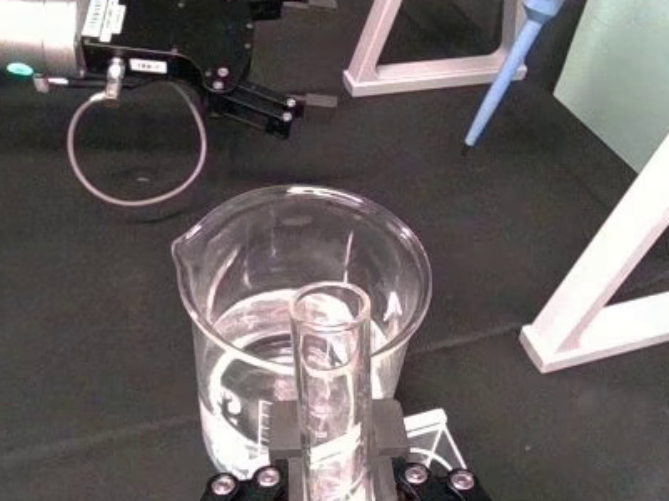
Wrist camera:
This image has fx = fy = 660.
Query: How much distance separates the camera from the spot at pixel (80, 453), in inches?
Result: ~12.1 in
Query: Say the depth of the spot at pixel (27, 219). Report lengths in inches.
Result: ~16.1 in
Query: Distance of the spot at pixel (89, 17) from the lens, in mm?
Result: ~358 mm
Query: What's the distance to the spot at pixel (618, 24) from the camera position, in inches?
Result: ~33.8 in
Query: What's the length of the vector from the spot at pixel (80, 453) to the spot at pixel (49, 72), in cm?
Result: ~21.4 cm
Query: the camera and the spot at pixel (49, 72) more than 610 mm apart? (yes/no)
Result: no
